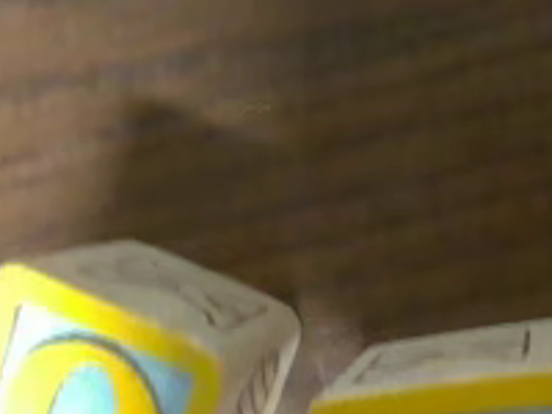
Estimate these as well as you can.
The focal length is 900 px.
1. How far does point (451, 9) lie from the point of view of this shot?
(A) 20 cm
(B) 12 cm
(B)
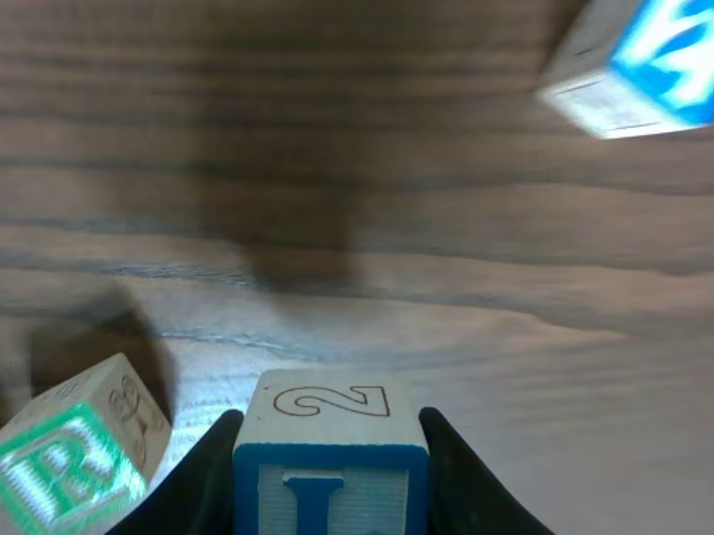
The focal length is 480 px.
2. How far does point (638, 342) lie from the point of view of this shot?
(A) 17 cm
(B) 29 cm
(A)
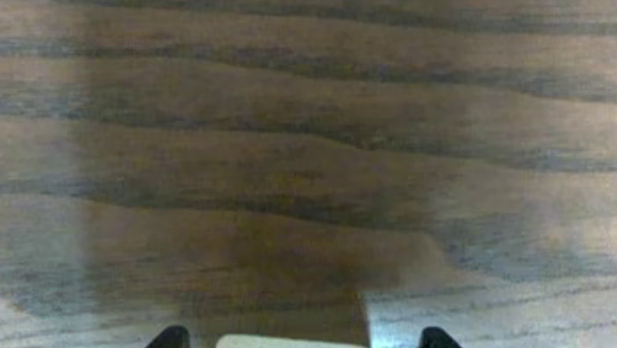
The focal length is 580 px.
3. How far does point (199, 260) lie from the point of view of this shot?
(A) 11 cm
(B) 7 cm
(A)
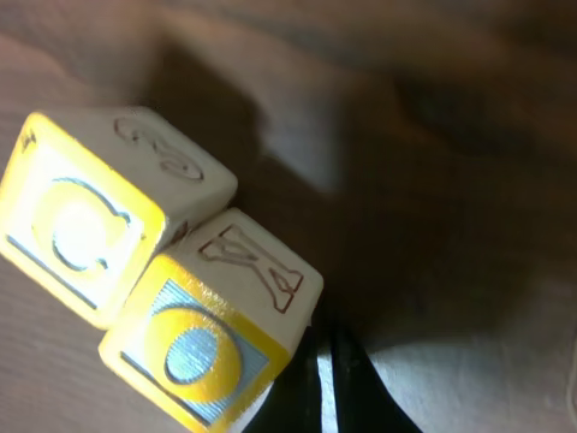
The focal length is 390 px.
4. How far does point (548, 330) lie from the point of view of this shot?
(A) 4 cm
(B) 8 cm
(C) 2 cm
(B)
